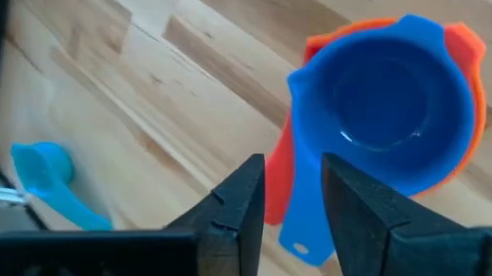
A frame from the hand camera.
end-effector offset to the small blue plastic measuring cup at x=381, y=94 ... Right 5.0 centimeters, up 0.8 centimeters, forward 6.0 centimeters.
